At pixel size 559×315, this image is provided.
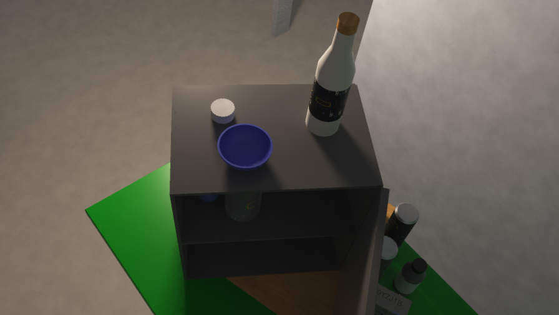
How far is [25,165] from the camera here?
216.7cm

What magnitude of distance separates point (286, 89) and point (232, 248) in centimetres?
39.7

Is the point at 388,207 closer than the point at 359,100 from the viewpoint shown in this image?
No

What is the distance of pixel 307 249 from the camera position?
111.9 centimetres

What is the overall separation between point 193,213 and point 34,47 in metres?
2.093

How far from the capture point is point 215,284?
3.479 ft

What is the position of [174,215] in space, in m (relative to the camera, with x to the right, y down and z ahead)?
(-0.175, 0.096, 0.820)

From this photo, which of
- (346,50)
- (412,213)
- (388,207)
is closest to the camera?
(346,50)

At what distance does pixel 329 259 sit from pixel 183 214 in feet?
1.182

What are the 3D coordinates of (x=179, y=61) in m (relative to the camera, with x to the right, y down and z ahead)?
(-0.530, -0.510, 2.620)

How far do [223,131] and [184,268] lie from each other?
328mm

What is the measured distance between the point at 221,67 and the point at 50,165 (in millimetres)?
981

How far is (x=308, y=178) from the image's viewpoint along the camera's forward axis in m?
0.806

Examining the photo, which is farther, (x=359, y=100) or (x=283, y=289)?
(x=283, y=289)

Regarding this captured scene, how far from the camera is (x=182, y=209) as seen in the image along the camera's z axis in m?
0.950

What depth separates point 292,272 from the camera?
1.087 m

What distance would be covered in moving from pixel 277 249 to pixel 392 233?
258 millimetres

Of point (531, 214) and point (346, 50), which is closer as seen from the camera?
point (346, 50)

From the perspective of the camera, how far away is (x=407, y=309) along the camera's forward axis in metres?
0.891

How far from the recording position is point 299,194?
993 millimetres

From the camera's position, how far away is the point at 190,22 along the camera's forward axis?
2804mm

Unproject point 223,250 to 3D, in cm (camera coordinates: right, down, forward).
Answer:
(-12.6, 20.7, 109.8)

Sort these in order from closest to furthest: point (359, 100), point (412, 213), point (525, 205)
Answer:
1. point (359, 100)
2. point (412, 213)
3. point (525, 205)
